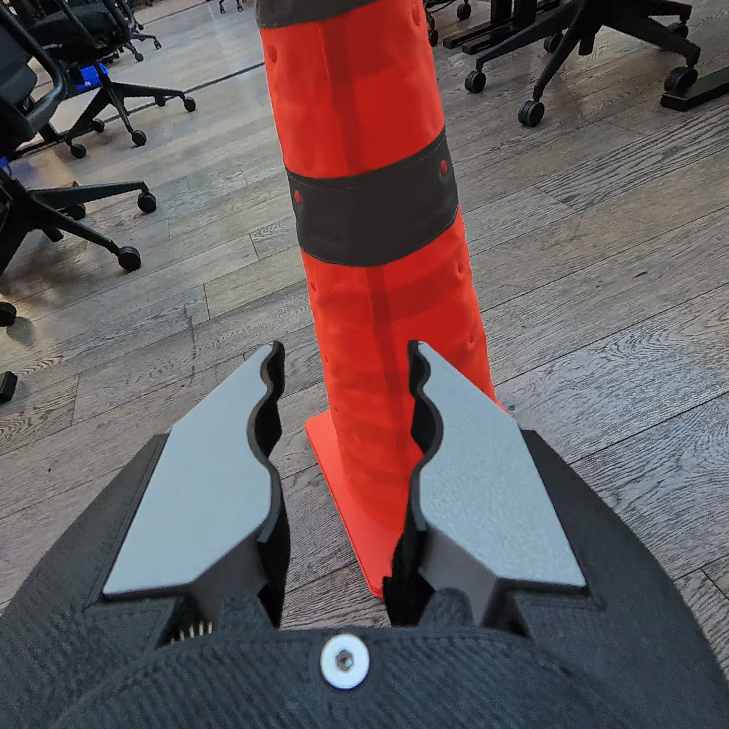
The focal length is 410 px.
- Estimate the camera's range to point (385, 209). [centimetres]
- 25.3 cm.
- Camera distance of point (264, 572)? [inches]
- 2.8 in.
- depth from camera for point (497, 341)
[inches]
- 29.6 in.
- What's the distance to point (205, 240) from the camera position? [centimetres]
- 124.9 cm.
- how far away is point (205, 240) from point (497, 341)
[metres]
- 0.949 m.
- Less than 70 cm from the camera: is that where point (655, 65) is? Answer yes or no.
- No.
